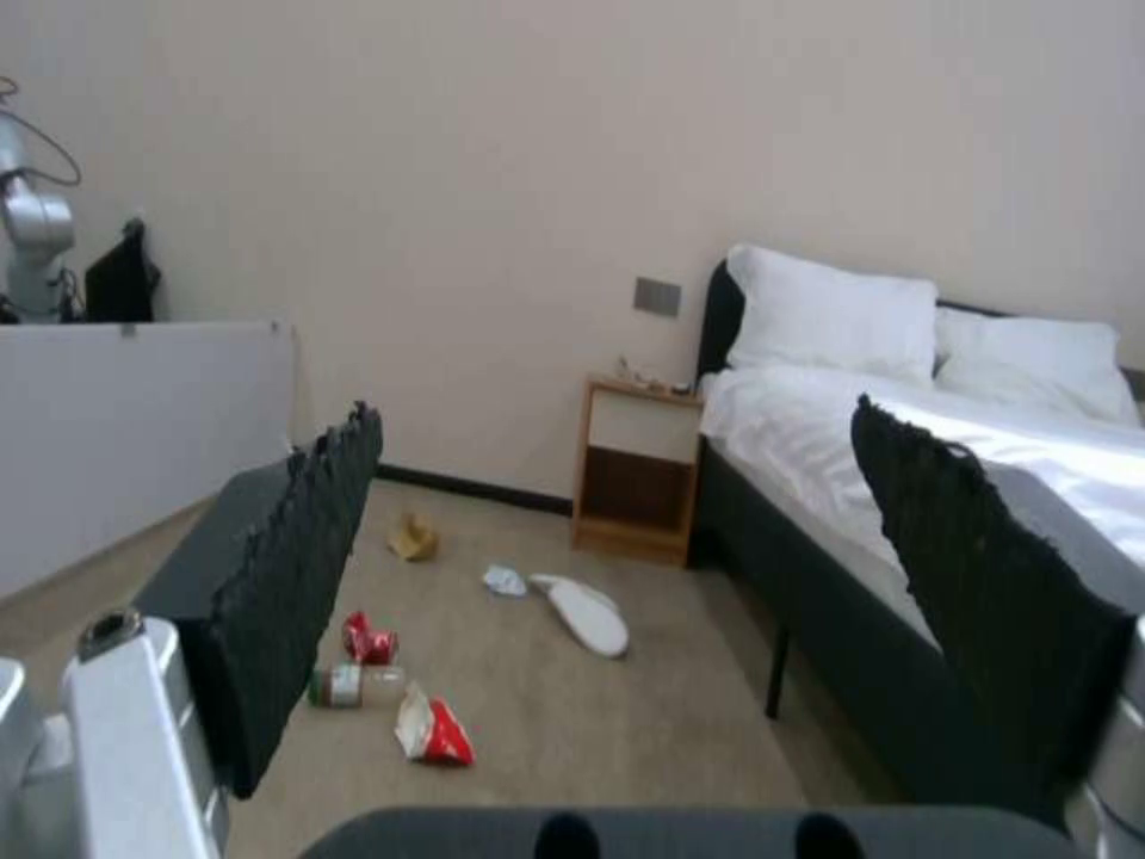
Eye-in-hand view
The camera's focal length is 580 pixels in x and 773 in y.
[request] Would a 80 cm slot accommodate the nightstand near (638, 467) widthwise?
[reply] Yes.
